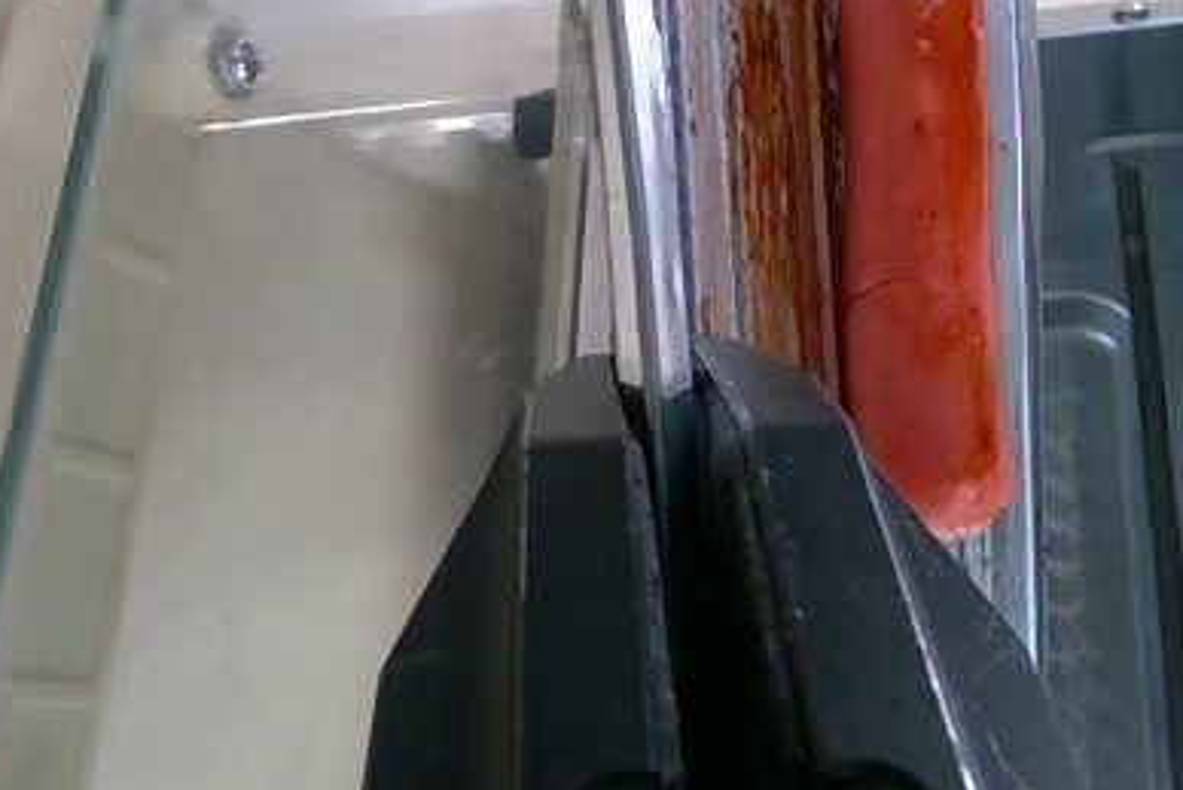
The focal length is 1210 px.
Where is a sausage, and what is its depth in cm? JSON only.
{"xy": [922, 99], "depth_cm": 13.0}
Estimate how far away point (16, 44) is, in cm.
16.6
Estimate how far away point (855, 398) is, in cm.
12.8
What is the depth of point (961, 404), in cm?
12.5
